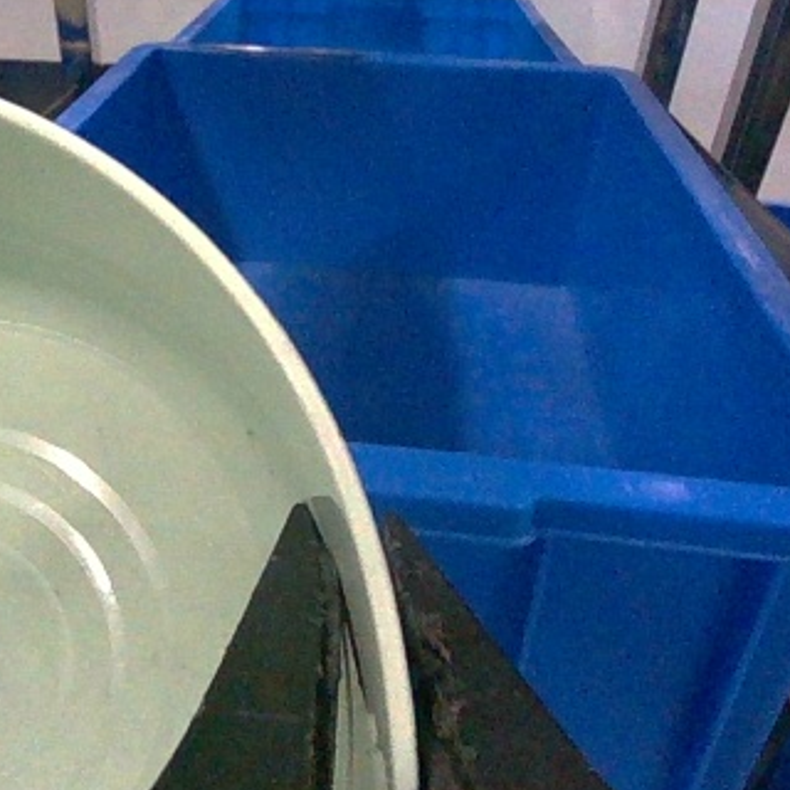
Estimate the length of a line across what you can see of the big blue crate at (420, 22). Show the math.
True size ≈ 32.9 cm
Opposite edges: (204, 12), (550, 29)
Size in the image = √((550 − 204)² + (29 − 12)²) = 346 px
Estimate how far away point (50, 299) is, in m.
0.112
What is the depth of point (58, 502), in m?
0.117
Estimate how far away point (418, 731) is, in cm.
7.5
